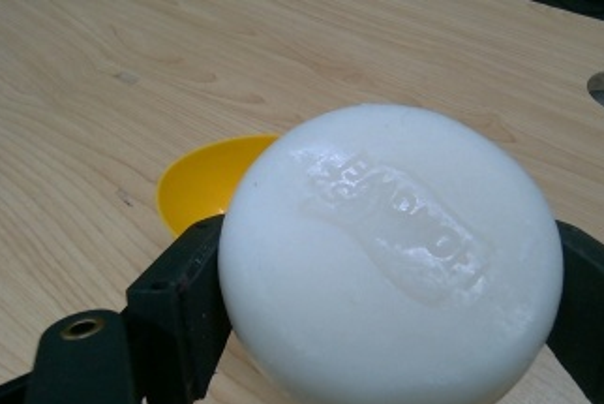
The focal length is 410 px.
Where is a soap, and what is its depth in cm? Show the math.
Location: (391, 260)
Opposite edges: (244, 175), (532, 360)
Size in the image = sqrt((532 - 244)^2 + (360 - 175)^2) = 342 px
Physical size ≈ 6.3 cm
Depth = focal length * physical size / size in the image = 410 * 6.3 / 342 = 7.6 cm
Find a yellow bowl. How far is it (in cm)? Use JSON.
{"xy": [199, 179], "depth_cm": 19.1}
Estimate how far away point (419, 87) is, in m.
0.296
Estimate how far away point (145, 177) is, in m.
0.256
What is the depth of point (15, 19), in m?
0.373
